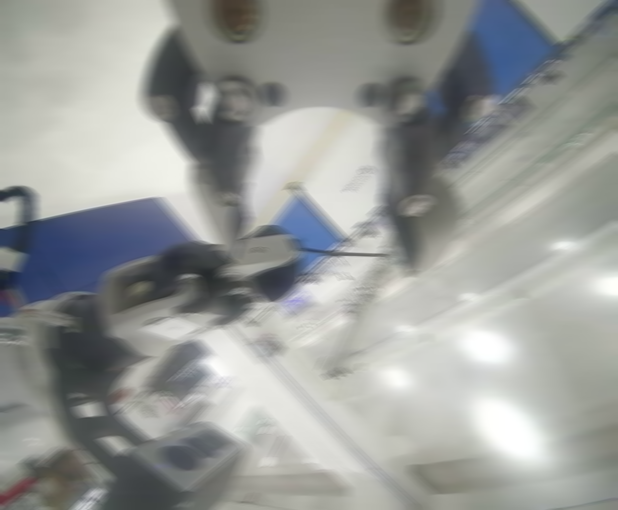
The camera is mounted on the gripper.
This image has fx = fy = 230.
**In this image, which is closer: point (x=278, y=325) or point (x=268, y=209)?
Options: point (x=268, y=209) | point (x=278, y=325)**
point (x=268, y=209)

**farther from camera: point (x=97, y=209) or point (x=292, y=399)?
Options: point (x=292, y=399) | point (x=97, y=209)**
point (x=292, y=399)

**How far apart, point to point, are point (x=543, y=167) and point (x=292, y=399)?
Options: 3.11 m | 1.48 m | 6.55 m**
6.55 m

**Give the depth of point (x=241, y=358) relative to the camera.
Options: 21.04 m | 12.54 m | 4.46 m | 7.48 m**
4.46 m

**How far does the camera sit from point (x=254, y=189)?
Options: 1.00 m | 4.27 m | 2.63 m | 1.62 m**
2.63 m

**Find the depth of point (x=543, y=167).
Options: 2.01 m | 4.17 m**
4.17 m

